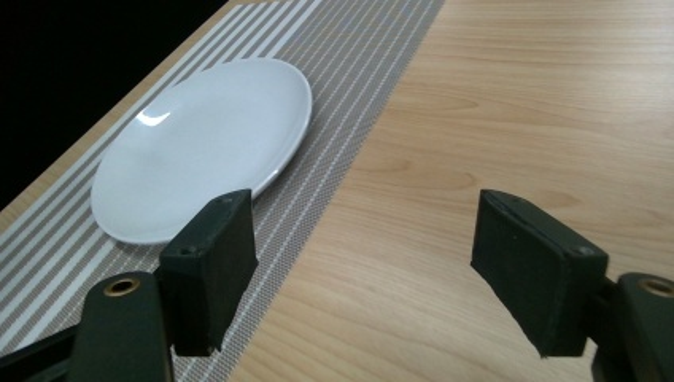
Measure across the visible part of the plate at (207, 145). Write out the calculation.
Physical size ≈ 19.8 cm
Edges: (91, 203), (310, 91)
Size in pixels = sqrt((310 - 91)^2 + (203 - 91)^2) = 246 px
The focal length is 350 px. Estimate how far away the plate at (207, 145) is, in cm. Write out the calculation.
Distance from the camera = focal length * physical size / size in pixels = 350 * 19.8 / 246 = 28.2 cm
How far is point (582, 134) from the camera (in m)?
0.198
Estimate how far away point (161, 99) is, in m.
0.347
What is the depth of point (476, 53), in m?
0.268
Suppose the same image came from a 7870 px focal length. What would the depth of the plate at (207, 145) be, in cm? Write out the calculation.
Distance from the camera = focal length * physical size / size in pixels = 7870 * 19.8 / 246 = 633.4 cm
